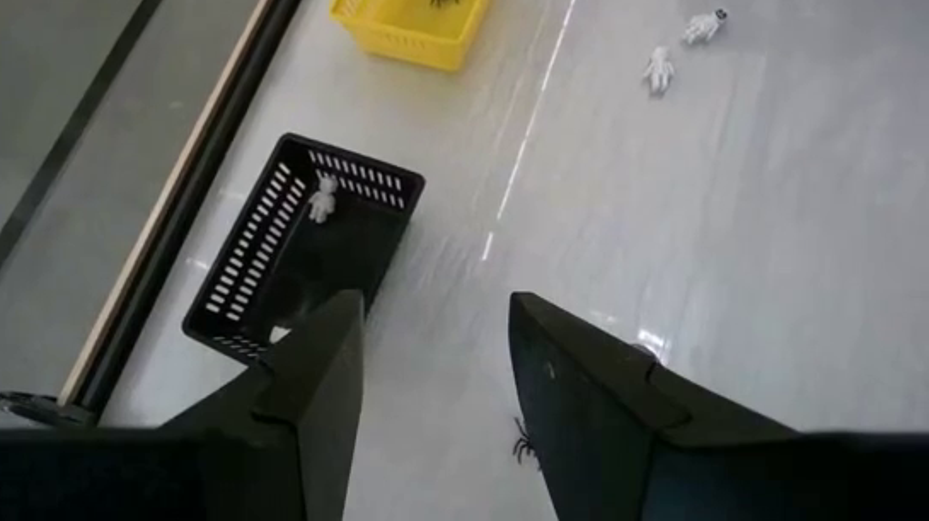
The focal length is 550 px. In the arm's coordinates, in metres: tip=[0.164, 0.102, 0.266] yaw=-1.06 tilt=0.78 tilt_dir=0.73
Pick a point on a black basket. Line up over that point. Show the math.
Black basket: at (290, 257)
Where the gripper would land: (495, 413)
Offset right in the image ≈ -0.143 m
Offset up in the image ≈ 0.112 m
Image right, in the arm's axes = (cos(yaw), sin(yaw)) = (cos(-1.06), sin(-1.06)) = (0.489, -0.872)
Image up, in the arm's axes = (-sin(yaw), cos(yaw)) = (0.872, 0.489)
Move = offset right · image right + offset up · image up = -0.143 · (0.489, -0.872) + 0.112 · (0.872, 0.489) = (0.028, 0.179) m
New position = tip + move = (0.164, 0.102) + (0.028, 0.179) = (0.192, 0.281) m
Length of the move = √(0.028² + 0.179²) = 0.181 m
Lined up to begin with (within 0.02 m)? 0.181 ≥ 0.02, so no
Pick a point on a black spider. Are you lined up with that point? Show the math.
Black spider: at (517, 452)
Where the gripper would land: (495, 413)
Offset right in the image ≈ 0.012 m
Offset up in the image ≈ -0.023 m
Image right, in the arm's axes = (cos(yaw), sin(yaw)) = (cos(-1.06), sin(-1.06)) = (0.489, -0.872)
Image up, in the arm's axes = (-sin(yaw), cos(yaw)) = (0.872, 0.489)
Move = offset right · image right + offset up · image up = 0.012 · (0.489, -0.872) + (-0.023) · (0.872, 0.489) = (-0.014, -0.022) m
New position = tip + move = (0.164, 0.102) + (-0.014, -0.022) = (0.150, 0.080) m
Length of the move = √((-0.014)² + (-0.022)²) = 0.026 m
Lined up (within 0.02 m)? 0.026 ≥ 0.02, so no
